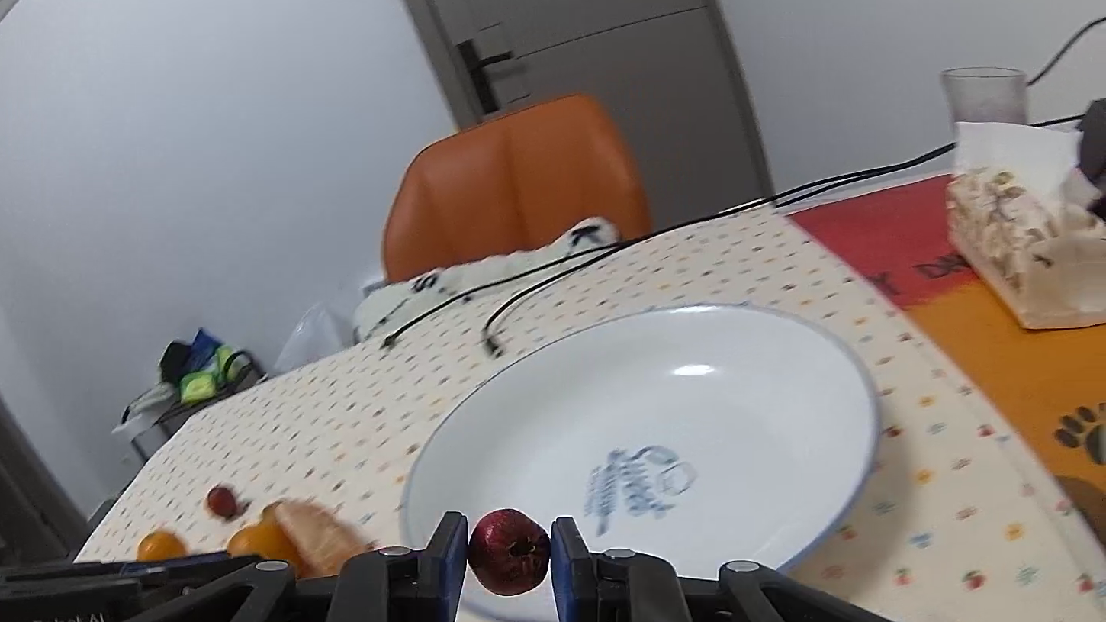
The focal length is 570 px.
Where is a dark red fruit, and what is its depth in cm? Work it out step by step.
Location: (509, 552)
Opposite edges: (508, 508), (508, 596)
Size in pixels = 596 - 508 = 88 px
True size ≈ 2.1 cm
Depth = focal length · true size / size in pixels = 570 · 2.1 / 88 = 13.6 cm
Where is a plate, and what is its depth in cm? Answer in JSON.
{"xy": [763, 361], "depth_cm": 26.3}
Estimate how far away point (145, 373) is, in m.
2.02
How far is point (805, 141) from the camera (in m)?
1.27
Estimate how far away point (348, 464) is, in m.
0.39
